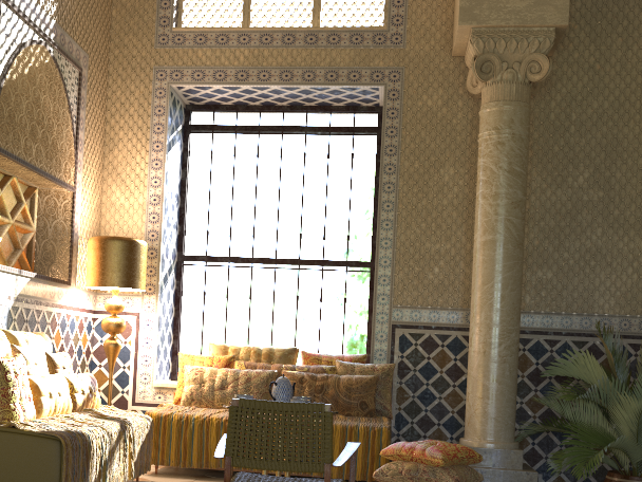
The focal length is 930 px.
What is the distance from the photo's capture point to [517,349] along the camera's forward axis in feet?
36.2

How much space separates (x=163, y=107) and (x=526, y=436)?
20.4 ft

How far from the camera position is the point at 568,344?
38.5 ft

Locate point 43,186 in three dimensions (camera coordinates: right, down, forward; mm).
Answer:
(-3241, -643, 10844)

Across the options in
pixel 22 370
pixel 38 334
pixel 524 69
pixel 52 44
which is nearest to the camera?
pixel 22 370

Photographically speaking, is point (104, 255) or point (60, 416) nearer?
point (60, 416)

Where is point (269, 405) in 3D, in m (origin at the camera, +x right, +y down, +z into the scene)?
(-0.30, 0.98, 5.53)

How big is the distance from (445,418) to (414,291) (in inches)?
64.5

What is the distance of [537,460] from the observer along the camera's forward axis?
11594mm

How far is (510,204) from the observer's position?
1110 cm

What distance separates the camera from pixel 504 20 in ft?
36.7

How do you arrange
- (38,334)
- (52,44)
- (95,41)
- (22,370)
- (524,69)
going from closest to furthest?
(22,370), (38,334), (52,44), (524,69), (95,41)

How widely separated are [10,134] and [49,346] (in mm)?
2258

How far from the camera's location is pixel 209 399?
11188 millimetres

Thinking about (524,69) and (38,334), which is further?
(524,69)

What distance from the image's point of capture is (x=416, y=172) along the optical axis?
479 inches

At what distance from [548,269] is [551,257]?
149mm

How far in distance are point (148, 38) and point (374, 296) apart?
4.56m

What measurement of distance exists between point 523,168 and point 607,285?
6.25 feet

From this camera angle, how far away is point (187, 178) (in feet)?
43.9

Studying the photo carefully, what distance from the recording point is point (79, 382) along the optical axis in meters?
9.43

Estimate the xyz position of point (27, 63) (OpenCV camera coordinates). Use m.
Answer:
(-3.09, -1.86, 9.87)

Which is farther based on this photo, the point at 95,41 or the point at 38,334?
the point at 95,41
